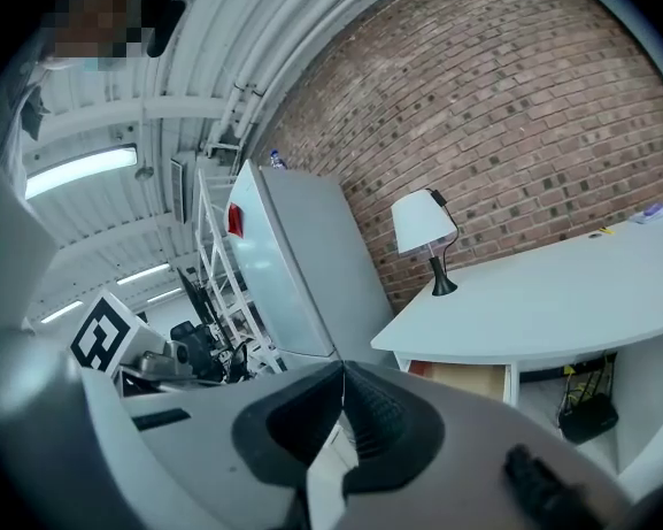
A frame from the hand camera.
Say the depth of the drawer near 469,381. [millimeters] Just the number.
365
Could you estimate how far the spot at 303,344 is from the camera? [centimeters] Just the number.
72.8
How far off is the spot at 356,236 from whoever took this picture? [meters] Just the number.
1.012
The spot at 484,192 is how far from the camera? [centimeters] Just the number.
59.6
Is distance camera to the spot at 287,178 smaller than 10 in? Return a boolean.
False
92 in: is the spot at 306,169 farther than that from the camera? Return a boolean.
False
